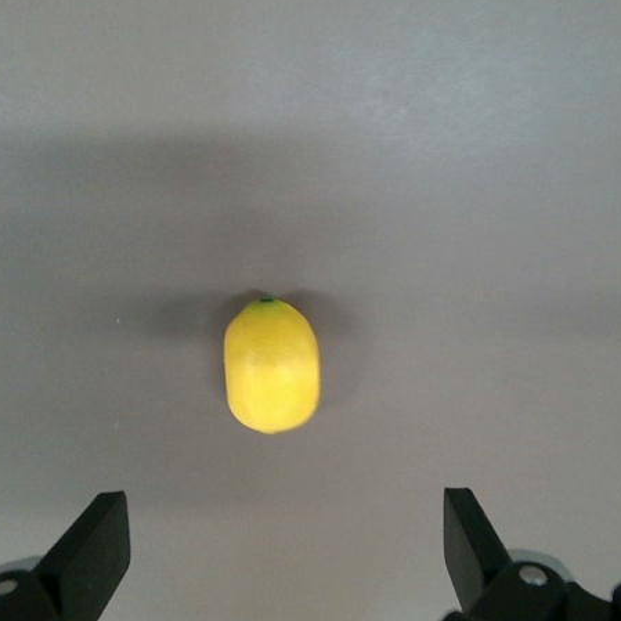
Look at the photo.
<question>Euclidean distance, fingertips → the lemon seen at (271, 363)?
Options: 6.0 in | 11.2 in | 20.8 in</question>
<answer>6.0 in</answer>
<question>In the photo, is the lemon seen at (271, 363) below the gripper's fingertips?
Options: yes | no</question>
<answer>no</answer>
